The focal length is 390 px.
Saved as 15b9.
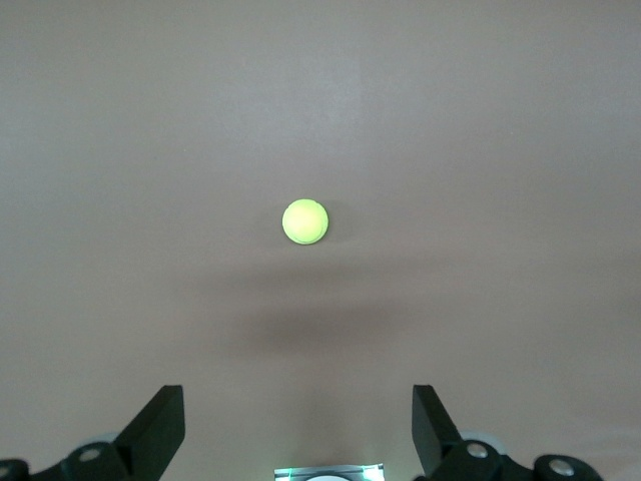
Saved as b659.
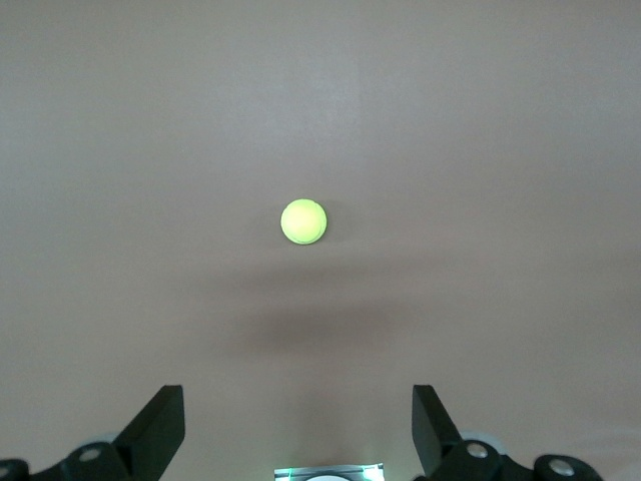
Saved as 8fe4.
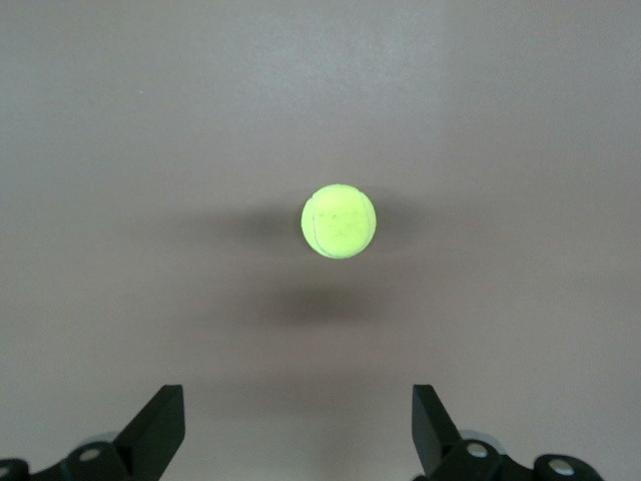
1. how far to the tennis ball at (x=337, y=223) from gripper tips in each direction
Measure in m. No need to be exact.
0.02 m right, 0.07 m up and 0.16 m forward in the gripper frame.
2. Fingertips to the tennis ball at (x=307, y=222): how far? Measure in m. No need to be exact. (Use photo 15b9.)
Something like 0.39 m.
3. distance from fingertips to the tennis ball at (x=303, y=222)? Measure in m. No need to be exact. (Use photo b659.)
0.39 m, roughly.
